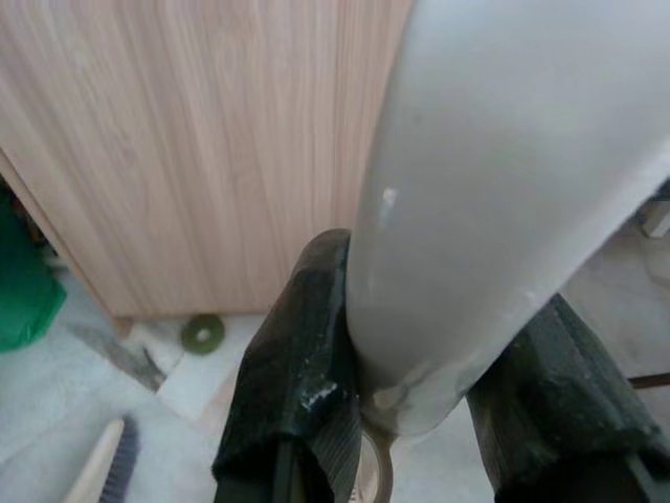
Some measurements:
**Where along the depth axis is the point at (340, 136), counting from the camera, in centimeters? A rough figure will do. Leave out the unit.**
56

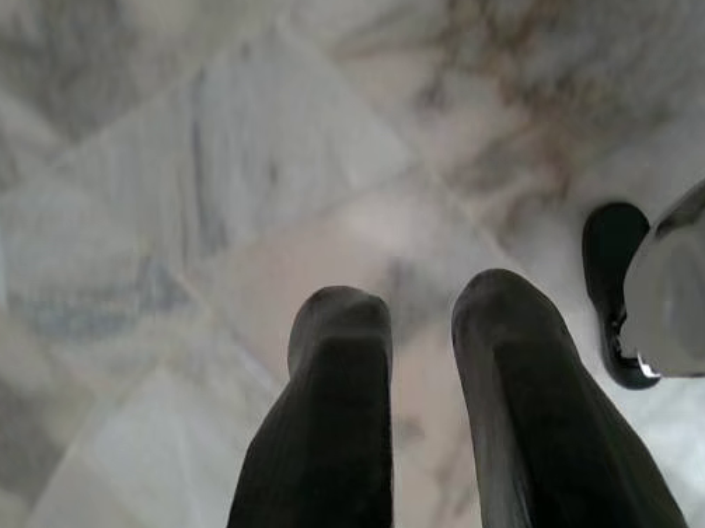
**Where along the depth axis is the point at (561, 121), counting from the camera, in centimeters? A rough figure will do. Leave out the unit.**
58

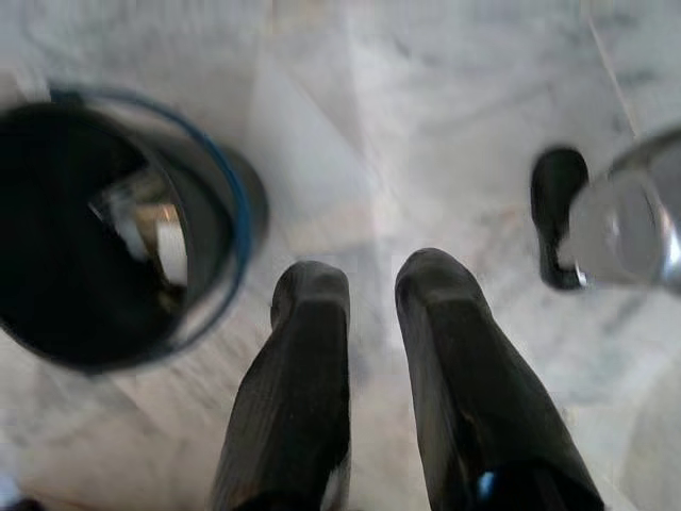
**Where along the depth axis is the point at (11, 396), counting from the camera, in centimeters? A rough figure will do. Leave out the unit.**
88

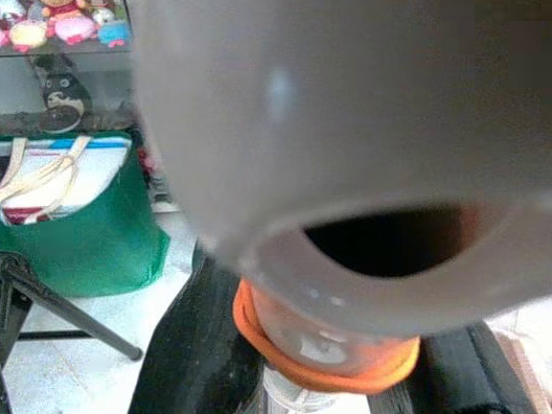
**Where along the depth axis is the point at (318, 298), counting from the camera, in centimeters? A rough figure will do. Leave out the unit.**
5

